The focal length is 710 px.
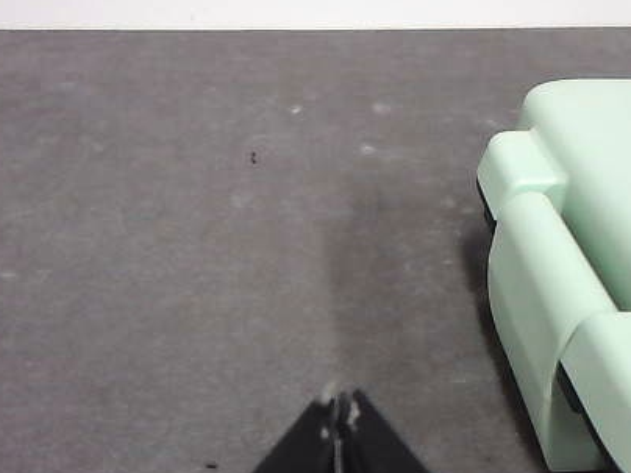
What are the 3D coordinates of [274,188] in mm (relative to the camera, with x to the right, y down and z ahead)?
(-25, -29, 423)

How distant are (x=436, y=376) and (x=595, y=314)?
94 millimetres

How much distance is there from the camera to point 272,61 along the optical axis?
0.617m

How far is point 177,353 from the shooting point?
0.301 metres

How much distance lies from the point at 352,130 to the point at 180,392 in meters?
0.263

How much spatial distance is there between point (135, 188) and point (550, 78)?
35.0 cm

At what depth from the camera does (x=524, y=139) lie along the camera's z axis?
30.0cm

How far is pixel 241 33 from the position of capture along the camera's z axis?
2.254ft

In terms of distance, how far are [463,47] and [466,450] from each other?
475 mm

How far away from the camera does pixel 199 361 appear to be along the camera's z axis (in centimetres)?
29.8

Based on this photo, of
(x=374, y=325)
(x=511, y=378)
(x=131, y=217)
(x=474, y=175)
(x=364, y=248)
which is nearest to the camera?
(x=511, y=378)

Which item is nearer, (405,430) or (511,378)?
(405,430)

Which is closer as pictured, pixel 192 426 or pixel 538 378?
pixel 538 378

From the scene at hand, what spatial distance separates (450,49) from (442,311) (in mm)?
388

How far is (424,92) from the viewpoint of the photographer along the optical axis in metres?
0.554

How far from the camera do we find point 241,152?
18.28 inches

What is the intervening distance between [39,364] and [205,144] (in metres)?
0.214

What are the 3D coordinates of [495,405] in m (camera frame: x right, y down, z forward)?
(0.071, 0.066, 0.275)

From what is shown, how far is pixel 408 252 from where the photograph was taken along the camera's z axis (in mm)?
366

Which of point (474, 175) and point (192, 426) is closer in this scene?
point (192, 426)

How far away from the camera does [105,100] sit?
0.537 metres

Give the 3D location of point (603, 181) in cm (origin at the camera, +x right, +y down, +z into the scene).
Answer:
(10.5, -2.0, 25.5)

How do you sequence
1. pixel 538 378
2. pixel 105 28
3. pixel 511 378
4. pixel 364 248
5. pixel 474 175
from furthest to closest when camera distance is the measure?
pixel 105 28, pixel 474 175, pixel 364 248, pixel 511 378, pixel 538 378
